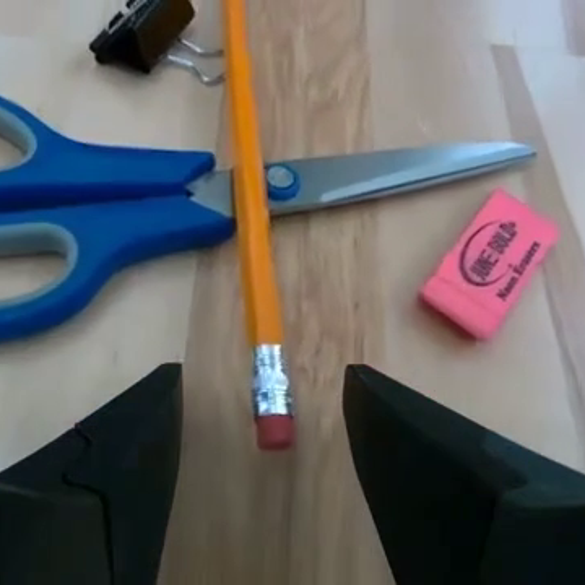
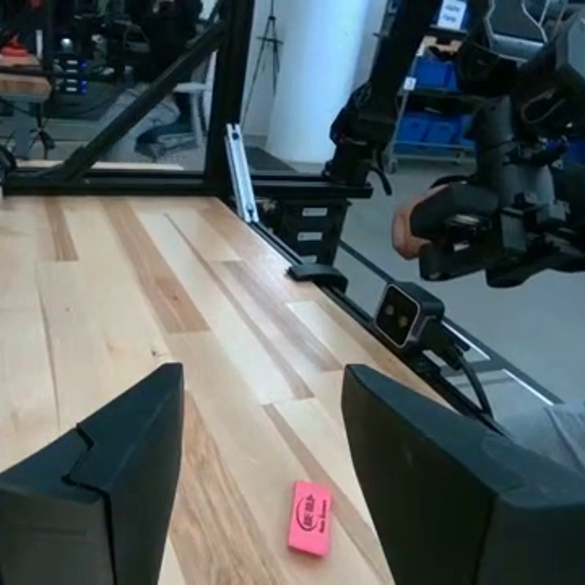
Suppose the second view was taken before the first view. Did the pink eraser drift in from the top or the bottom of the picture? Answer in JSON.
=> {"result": "the bottom"}
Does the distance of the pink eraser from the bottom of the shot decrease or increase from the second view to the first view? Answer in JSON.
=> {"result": "increase"}
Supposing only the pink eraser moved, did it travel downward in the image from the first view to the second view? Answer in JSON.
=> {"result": "yes"}
